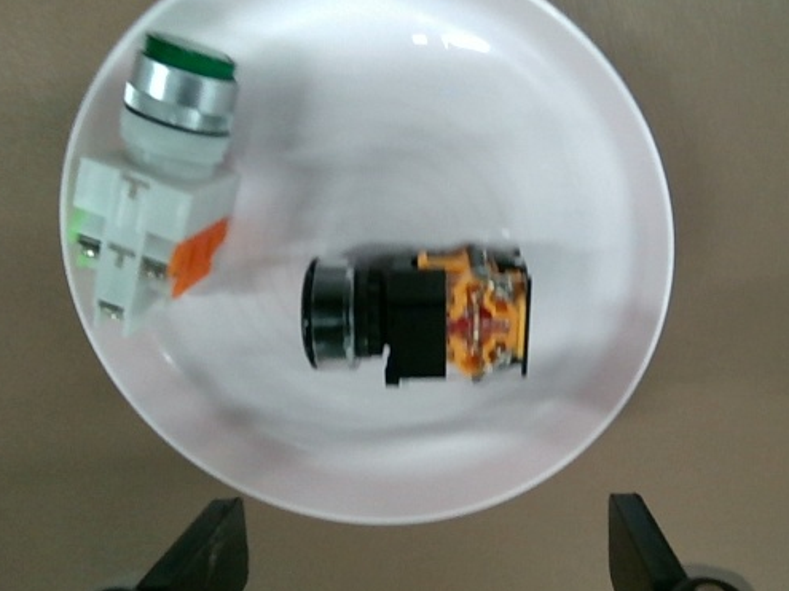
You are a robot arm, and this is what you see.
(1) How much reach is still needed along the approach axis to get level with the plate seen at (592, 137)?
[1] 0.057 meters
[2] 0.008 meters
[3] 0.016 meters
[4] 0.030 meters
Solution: [4] 0.030 meters
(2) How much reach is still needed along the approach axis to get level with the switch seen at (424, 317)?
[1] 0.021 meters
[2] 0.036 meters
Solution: [1] 0.021 meters
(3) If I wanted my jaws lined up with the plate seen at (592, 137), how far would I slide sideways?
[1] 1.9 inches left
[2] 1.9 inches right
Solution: [2] 1.9 inches right
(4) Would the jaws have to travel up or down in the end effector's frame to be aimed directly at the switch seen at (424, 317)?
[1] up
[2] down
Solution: [1] up
